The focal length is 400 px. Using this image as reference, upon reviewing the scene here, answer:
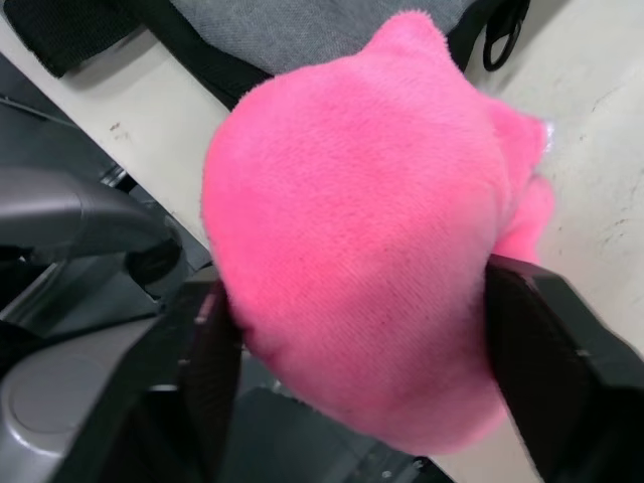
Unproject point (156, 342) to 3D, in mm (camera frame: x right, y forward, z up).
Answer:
(-27, 64, -17)

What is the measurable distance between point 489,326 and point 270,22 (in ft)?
0.37

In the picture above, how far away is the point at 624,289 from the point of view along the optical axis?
12.0 centimetres

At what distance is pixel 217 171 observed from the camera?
0.08m

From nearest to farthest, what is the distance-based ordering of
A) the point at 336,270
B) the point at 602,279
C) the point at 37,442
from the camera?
1. the point at 336,270
2. the point at 602,279
3. the point at 37,442

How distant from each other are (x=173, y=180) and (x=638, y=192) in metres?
0.17

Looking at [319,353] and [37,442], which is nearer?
[319,353]

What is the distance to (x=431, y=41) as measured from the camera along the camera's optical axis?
0.293 feet

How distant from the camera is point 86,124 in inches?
6.65

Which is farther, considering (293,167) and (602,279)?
(602,279)

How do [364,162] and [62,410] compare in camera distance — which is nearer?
[364,162]

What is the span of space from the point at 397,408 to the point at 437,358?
1.3 centimetres

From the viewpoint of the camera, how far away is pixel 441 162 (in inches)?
2.96

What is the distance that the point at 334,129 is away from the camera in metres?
0.08

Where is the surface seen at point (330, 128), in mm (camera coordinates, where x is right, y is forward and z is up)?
(2, 76, 21)

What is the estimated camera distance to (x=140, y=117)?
169 mm

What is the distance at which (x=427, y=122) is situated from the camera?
0.253ft

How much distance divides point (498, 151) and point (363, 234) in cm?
3.5

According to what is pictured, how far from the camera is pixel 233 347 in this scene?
81 millimetres

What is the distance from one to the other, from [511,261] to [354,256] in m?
0.04

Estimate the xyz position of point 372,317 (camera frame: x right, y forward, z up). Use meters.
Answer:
(0.009, 0.073, -0.015)

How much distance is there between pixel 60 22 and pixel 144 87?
3.7 cm

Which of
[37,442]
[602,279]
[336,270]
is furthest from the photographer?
[37,442]
